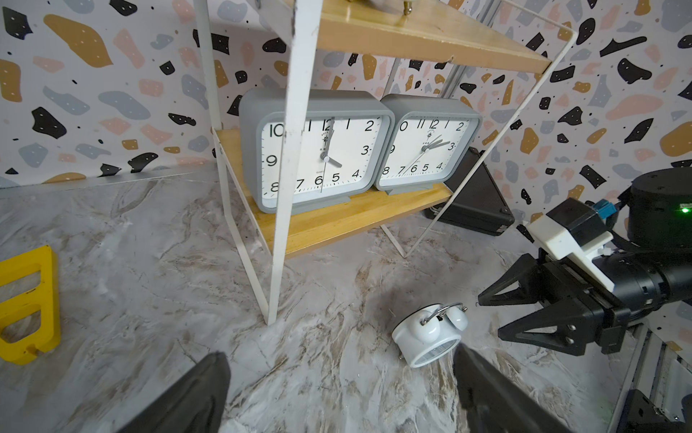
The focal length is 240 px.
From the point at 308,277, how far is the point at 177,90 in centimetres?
36.4

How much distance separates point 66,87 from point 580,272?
0.671 metres

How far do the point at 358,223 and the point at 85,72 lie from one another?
1.397 ft

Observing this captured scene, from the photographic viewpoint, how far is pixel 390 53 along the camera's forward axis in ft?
0.431

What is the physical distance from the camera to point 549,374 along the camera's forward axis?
0.410m

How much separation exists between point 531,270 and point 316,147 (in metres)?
0.278

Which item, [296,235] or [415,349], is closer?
[296,235]

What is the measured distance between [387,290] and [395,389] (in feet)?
0.452

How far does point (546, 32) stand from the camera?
56.1 centimetres

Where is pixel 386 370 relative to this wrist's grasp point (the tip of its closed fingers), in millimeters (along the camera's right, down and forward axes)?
(63, 141, 248)

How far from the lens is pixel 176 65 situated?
1.248ft

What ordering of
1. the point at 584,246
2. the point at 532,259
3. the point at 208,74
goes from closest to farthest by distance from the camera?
the point at 584,246 < the point at 208,74 < the point at 532,259

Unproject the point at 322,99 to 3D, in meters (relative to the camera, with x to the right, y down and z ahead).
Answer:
(-0.017, -0.102, 0.209)

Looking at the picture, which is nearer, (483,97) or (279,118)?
(279,118)

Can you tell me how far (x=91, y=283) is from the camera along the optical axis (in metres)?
0.310

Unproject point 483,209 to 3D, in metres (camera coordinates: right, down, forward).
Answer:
(0.322, -0.034, 0.552)

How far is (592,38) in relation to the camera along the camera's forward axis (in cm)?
51.1

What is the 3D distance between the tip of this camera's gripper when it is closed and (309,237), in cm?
15.9

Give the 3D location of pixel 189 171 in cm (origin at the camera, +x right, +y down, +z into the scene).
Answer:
(-29.6, -9.8, 46.9)

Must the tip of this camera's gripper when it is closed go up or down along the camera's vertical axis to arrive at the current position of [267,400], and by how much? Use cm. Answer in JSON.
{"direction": "down", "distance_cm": 14.3}

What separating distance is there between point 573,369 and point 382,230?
40.8cm

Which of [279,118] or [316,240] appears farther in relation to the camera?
[316,240]

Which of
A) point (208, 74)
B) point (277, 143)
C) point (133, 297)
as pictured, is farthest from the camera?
point (133, 297)

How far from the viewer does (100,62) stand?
0.335 metres

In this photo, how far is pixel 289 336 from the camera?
0.336 metres

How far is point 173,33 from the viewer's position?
0.353m

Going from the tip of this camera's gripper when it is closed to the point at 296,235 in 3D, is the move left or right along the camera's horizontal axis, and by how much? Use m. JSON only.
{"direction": "left", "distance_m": 0.046}
